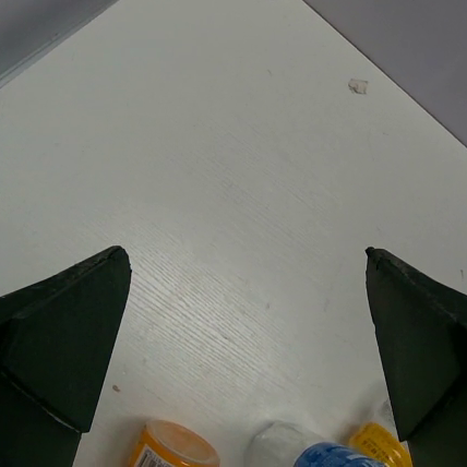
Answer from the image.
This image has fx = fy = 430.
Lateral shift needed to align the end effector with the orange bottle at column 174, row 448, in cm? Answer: left: 5.4 cm
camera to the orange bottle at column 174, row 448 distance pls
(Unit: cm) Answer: ~29.0 cm
